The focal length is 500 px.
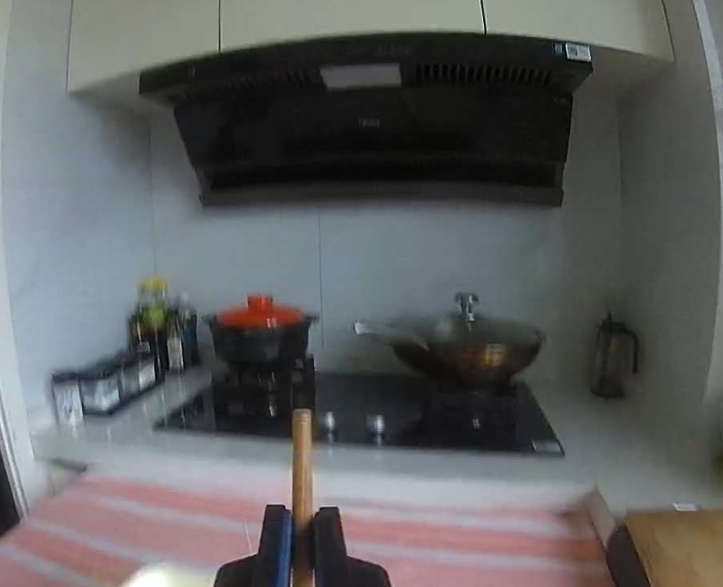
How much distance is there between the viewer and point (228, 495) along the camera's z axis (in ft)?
2.33

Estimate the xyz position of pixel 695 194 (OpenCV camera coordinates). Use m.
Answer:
(0.613, -0.211, 0.749)

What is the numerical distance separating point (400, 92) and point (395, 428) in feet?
2.24

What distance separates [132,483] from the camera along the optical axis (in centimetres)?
72.9

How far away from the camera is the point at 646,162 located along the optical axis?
3.129 ft

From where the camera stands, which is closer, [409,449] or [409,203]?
[409,449]

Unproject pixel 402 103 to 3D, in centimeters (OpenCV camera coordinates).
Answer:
(9.6, -41.0, 100.7)

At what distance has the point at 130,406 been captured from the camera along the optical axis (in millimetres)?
960

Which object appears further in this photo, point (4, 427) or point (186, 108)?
point (186, 108)

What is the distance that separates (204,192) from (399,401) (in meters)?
0.70

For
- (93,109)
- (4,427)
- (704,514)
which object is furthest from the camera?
(93,109)

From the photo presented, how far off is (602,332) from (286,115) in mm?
862

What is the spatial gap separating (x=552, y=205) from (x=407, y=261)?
0.39 meters

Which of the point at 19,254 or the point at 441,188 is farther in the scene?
the point at 441,188

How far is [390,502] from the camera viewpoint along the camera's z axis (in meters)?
0.69

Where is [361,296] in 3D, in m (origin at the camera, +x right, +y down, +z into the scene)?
(0.001, 0.008, 1.257)

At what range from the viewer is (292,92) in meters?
1.01

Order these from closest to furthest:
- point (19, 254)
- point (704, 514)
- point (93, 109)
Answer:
point (704, 514), point (19, 254), point (93, 109)

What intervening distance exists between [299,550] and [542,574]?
0.56m

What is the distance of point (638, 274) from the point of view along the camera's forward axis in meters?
1.03

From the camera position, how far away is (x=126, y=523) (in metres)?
0.61

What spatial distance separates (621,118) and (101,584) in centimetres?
140.5

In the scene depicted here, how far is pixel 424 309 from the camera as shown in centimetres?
123.7
